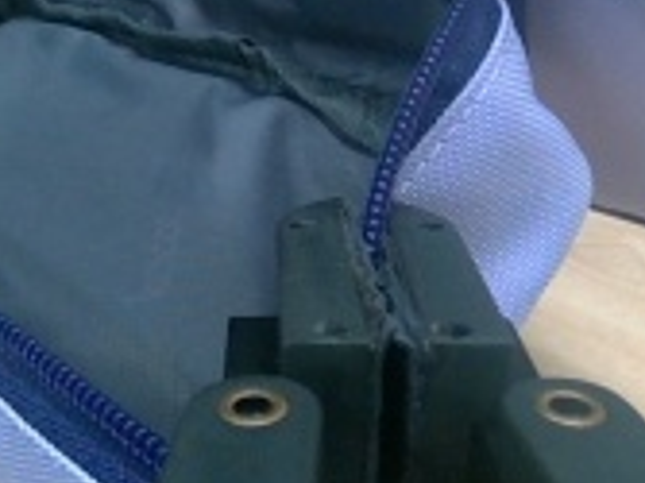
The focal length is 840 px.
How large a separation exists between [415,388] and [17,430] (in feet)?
0.186

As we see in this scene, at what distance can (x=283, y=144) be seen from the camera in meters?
0.190

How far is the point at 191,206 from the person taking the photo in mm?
180

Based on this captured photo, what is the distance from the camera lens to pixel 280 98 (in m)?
0.204

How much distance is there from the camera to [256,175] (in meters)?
0.184

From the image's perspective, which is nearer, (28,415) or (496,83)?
(28,415)

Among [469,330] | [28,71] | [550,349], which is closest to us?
[469,330]

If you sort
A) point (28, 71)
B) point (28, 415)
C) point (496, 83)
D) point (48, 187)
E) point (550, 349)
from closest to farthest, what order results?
point (28, 415), point (496, 83), point (48, 187), point (28, 71), point (550, 349)

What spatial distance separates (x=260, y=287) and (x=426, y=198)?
46 millimetres

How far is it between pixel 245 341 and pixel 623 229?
233 millimetres

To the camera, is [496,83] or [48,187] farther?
[48,187]

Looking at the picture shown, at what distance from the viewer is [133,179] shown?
7.46 inches

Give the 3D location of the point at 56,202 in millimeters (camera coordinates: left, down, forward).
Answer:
(60, -9, 188)

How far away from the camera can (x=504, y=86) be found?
5.45 inches

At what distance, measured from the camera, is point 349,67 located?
201 mm

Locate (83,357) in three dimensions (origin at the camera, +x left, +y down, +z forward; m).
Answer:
(0.044, 0.021, 0.153)

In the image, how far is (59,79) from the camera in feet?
0.719

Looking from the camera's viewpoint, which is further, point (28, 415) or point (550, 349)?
point (550, 349)

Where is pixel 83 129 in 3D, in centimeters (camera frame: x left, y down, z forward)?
(5.9, -2.8, 20.4)

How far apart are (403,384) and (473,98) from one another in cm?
6.2

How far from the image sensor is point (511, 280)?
151 mm

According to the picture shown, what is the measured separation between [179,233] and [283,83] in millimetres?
51

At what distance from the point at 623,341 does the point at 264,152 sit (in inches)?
5.42
